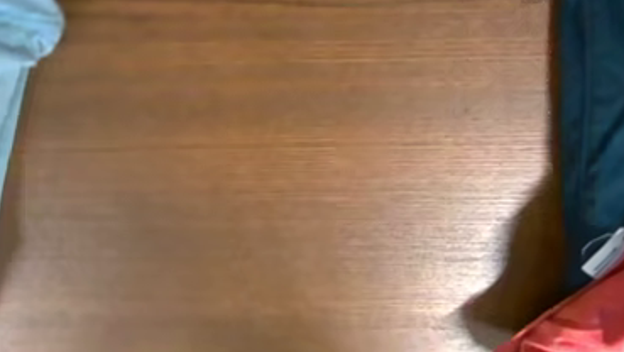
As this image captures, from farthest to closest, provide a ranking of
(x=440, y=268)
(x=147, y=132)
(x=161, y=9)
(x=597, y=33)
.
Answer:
1. (x=440, y=268)
2. (x=147, y=132)
3. (x=161, y=9)
4. (x=597, y=33)

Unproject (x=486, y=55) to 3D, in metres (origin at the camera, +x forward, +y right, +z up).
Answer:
(0.287, 0.091, 0.063)

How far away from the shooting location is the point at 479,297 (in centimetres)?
33.4

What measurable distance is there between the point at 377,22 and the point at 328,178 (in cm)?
8.8

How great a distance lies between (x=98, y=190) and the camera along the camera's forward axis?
0.316m

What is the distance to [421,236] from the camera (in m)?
0.322

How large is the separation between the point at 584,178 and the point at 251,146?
17.9 centimetres

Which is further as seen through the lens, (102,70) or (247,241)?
(247,241)

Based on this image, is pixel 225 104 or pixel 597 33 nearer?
pixel 597 33

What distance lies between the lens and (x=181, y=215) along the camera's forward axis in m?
0.320

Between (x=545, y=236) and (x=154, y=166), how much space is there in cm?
23.0

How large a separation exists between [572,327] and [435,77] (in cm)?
15.0

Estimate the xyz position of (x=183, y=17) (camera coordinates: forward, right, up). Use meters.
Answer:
(0.284, -0.065, 0.080)

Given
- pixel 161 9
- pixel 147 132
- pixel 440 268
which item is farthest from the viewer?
pixel 440 268

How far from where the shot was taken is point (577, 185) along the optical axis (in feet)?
0.948

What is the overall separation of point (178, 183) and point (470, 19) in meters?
0.181

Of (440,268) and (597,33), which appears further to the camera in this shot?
(440,268)

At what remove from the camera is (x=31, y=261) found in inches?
13.06

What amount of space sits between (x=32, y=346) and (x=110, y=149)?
14.8 centimetres

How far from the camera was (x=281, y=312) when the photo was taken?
34.1cm

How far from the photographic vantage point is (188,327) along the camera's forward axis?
1.134 ft

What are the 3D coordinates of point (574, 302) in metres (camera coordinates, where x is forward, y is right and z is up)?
(0.288, 0.142, -0.068)

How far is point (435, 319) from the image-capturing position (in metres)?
0.340
